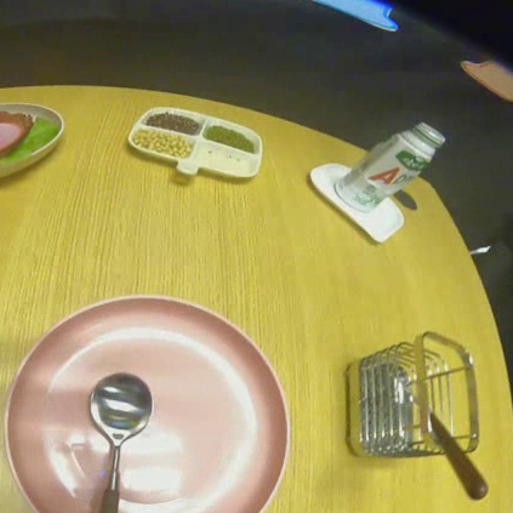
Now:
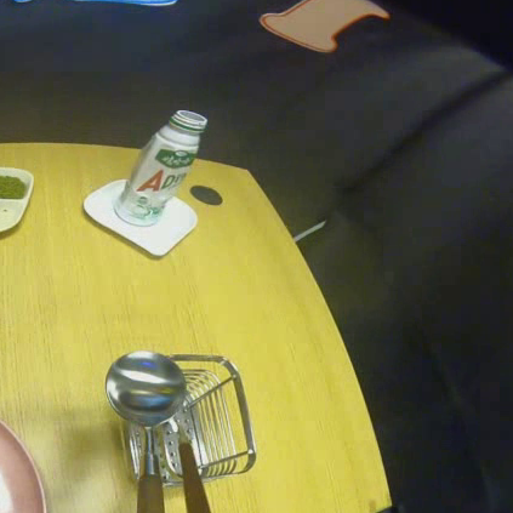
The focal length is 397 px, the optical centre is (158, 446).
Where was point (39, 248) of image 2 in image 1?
[273, 202]
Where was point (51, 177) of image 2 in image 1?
[274, 144]
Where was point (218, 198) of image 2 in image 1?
[414, 204]
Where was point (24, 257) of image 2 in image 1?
[260, 206]
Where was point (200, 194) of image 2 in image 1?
[401, 197]
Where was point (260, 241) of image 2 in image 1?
[448, 253]
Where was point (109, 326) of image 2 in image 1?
[338, 291]
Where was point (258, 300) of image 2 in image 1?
[450, 306]
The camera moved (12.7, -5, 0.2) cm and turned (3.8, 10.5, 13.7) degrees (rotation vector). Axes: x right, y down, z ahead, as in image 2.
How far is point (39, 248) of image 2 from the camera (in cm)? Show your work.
Same point in image 1: (273, 202)
Lens distortion: too large to triangulate
Depth ≈ 39.6 cm
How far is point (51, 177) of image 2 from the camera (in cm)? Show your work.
Same point in image 1: (274, 144)
Lens distortion: too large to triangulate
Depth ≈ 44.4 cm
